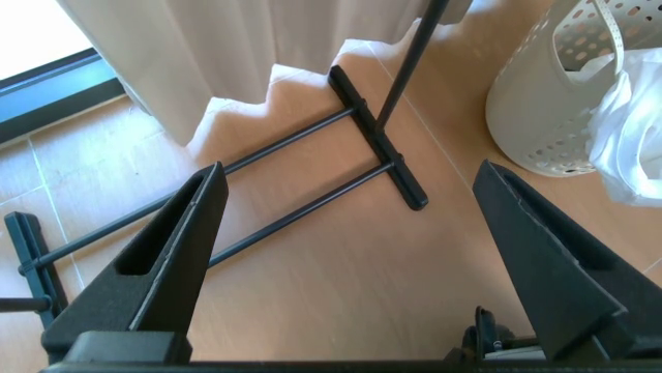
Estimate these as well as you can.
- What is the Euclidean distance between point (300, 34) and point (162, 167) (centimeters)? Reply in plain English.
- Measured point to point, point (300, 34) and point (162, 167) are 41.2 cm apart.
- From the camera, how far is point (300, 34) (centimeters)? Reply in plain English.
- The depth at point (300, 34) is 70.8 cm.
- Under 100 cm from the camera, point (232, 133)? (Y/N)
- Y.
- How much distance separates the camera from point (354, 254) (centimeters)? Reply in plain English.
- From where the picture was taken, point (354, 254) is about 71.8 cm away.
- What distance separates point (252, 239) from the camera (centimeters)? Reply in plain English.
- The z-distance from the camera to point (252, 239) is 69.4 cm.
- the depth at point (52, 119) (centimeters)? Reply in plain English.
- Measured from the camera, point (52, 119) is 72.6 cm away.
